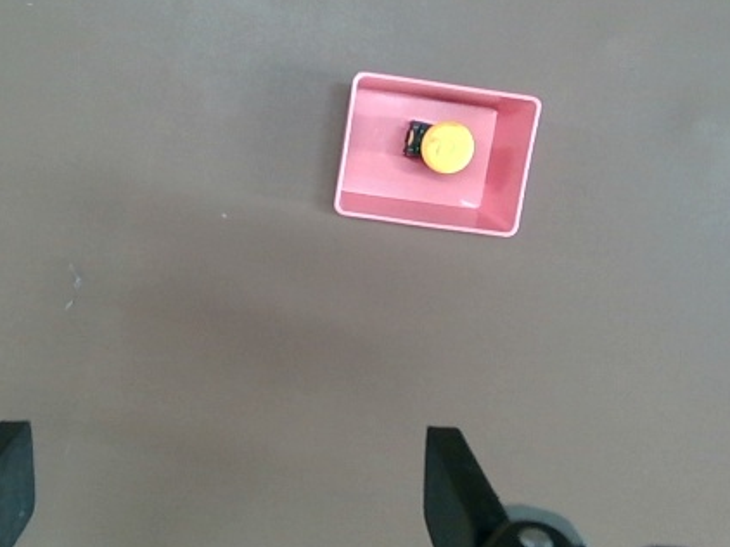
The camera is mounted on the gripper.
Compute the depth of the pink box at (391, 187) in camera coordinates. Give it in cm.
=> Close to 58.0 cm.
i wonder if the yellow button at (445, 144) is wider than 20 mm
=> yep
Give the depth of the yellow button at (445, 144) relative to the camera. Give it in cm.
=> Depth: 49.5 cm.
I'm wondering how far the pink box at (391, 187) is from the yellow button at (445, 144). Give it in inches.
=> Around 3.7 in.
